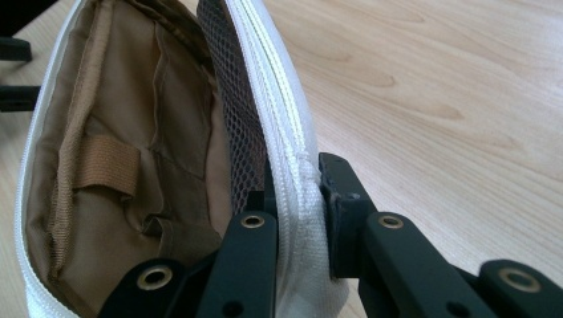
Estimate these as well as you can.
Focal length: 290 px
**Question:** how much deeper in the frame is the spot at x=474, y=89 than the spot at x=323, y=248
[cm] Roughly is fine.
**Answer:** 12 cm

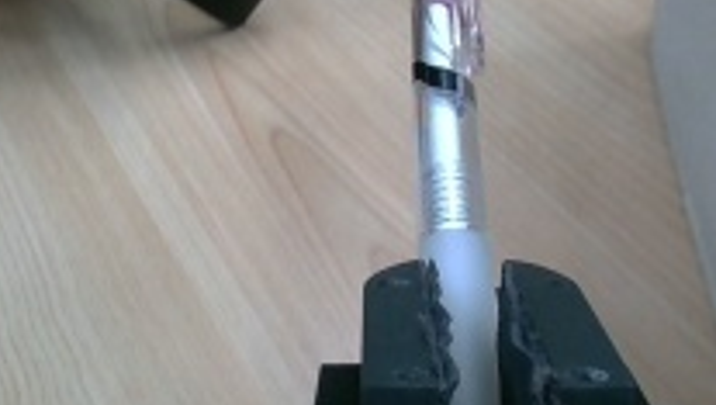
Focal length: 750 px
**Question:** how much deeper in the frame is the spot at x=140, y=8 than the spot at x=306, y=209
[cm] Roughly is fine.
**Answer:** 8 cm

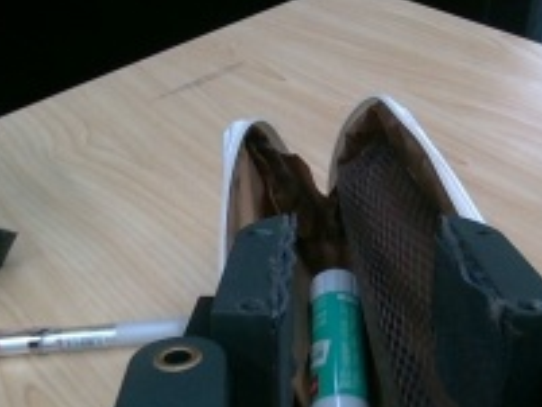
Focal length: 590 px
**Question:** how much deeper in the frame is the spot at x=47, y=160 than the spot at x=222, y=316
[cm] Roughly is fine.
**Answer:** 36 cm

